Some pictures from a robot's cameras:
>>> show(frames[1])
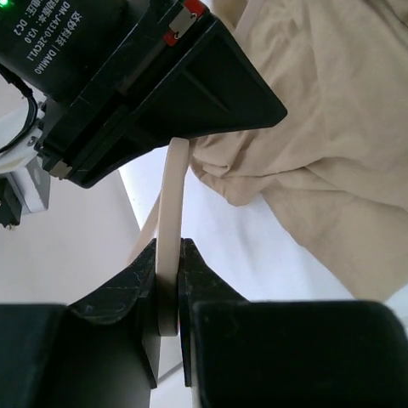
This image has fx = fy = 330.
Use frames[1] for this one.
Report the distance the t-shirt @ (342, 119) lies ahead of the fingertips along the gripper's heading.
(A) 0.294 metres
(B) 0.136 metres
B
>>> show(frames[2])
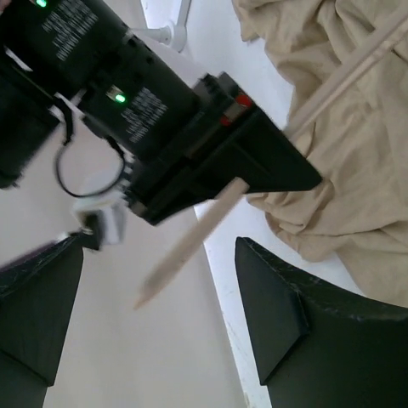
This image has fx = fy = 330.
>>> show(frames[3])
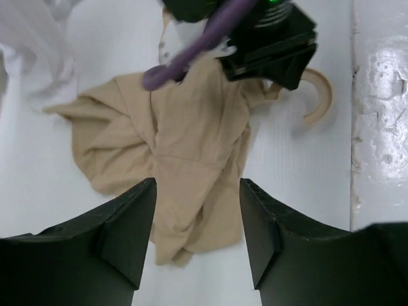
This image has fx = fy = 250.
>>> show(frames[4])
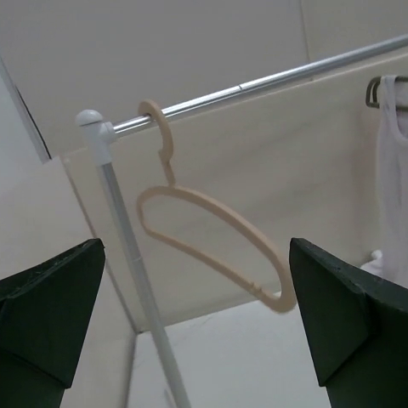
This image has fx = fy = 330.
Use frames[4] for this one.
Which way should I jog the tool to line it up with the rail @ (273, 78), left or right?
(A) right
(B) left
A
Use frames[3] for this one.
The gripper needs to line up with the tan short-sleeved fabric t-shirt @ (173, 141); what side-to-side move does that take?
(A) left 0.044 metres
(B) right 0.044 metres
A
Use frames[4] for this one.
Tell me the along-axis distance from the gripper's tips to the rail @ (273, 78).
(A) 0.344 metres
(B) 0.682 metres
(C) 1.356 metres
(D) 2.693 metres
A
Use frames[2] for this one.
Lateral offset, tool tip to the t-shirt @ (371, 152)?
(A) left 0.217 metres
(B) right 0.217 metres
B
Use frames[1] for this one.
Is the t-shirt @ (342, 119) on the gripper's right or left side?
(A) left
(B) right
B
